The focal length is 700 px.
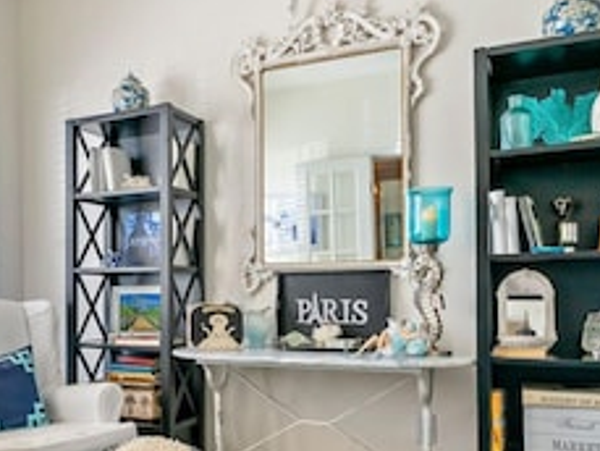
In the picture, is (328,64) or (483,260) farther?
(328,64)

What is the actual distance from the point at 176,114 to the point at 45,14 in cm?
123

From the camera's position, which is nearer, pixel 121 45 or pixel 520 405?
pixel 520 405

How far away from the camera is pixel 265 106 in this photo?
3.42 metres

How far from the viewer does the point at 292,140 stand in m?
3.38

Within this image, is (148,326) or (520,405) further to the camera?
(148,326)

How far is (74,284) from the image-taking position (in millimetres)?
3321

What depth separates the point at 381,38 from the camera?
329 cm

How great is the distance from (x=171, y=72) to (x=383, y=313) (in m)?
1.58

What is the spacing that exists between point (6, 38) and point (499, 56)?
2565mm

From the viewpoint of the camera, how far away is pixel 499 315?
2.92 metres

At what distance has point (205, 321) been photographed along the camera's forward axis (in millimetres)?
3235

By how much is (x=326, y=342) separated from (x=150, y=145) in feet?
4.17

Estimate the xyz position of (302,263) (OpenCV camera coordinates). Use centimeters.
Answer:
(-2, 18, 329)

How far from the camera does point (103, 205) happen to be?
3.58m

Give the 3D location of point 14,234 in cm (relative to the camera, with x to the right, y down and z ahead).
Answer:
(-162, 4, 373)

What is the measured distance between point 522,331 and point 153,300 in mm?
1592

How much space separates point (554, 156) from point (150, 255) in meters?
1.70

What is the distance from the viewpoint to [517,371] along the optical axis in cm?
289

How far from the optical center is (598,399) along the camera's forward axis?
2638 mm

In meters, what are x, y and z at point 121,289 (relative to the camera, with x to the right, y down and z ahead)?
(-0.92, 0.33, 3.47)
